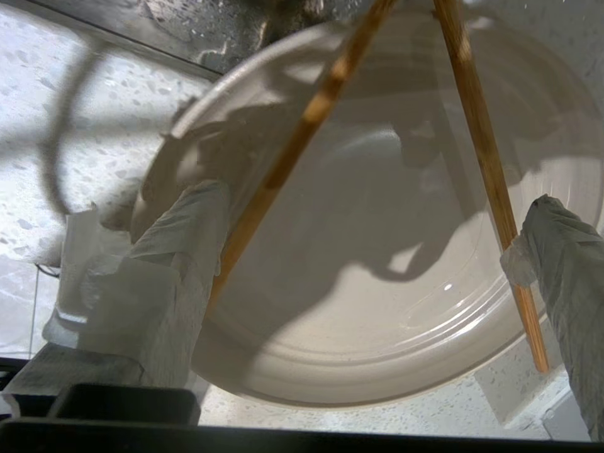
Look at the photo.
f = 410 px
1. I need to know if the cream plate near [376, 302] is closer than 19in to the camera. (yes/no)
yes
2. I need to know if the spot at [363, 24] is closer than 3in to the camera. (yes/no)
no
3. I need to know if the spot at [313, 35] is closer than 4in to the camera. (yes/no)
no
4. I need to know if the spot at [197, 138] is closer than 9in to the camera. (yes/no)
yes
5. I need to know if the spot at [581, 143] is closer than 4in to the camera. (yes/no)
no
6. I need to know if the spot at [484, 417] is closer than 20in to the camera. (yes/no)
yes
